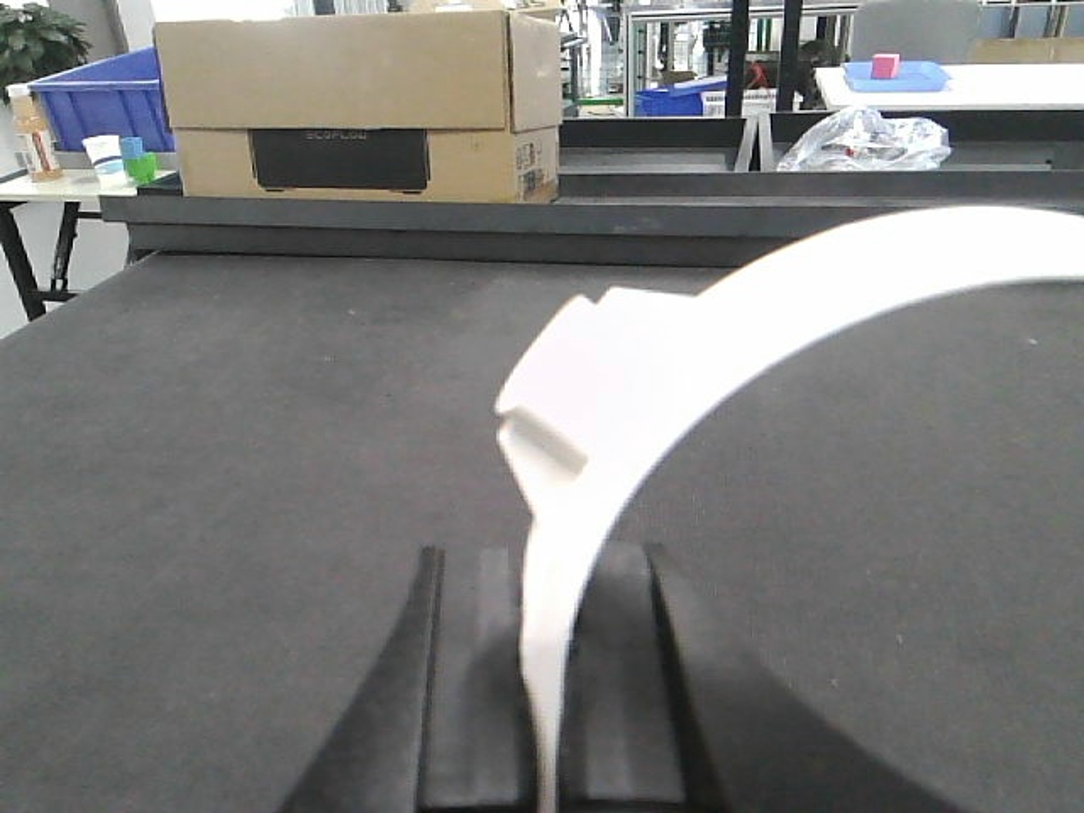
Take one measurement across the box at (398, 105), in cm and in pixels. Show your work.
True span ≈ 50.8 cm
Edges: (166, 105), (559, 105)
Span in pixels = 559 - 166 = 393 px
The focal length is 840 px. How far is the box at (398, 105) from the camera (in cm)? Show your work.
Depth = focal length · true span / span in pixels = 840 · 50.8 / 393 = 108.6 cm
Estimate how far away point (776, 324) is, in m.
0.095
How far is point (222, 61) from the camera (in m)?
1.048
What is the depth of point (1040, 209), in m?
1.032
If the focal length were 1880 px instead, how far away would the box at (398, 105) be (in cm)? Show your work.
Depth = focal length · true span / span in pixels = 1880 · 50.8 / 393 = 243.0 cm
